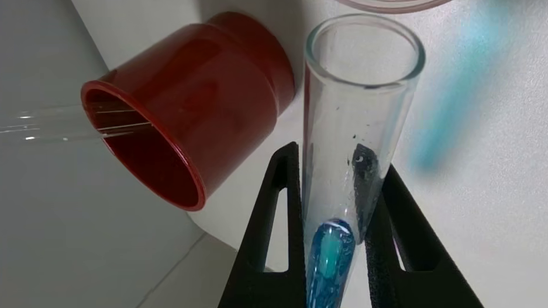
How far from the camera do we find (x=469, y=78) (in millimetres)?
159

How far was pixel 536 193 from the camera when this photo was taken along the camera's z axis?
0.570ft

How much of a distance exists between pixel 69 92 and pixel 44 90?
0.02m

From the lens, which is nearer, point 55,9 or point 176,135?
point 176,135

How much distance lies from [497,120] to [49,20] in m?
0.35

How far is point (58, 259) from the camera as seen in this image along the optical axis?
408 millimetres

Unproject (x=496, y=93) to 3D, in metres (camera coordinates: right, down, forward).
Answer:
(0.095, -0.026, 0.156)

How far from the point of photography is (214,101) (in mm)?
182

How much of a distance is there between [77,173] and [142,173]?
0.676ft

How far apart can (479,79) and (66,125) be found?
35.5cm

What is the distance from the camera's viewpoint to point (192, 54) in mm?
188

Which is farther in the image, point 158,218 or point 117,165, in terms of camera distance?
point 158,218

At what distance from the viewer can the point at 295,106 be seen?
24.5 centimetres

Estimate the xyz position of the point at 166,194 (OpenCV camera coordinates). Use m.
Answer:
(-0.063, 0.024, 0.224)

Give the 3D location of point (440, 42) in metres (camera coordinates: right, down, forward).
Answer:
(0.071, -0.048, 0.158)

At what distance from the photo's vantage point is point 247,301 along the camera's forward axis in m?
0.07

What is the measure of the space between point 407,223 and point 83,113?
1.202 feet

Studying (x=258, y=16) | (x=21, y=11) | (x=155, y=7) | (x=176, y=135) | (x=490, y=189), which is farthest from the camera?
(x=21, y=11)

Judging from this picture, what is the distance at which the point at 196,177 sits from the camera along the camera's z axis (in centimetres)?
17.5

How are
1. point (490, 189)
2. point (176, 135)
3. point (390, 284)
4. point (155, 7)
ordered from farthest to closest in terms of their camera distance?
point (155, 7) > point (490, 189) > point (176, 135) > point (390, 284)

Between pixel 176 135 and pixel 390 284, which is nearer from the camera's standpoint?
pixel 390 284

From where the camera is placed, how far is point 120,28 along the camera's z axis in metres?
0.32

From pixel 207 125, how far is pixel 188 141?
13 mm
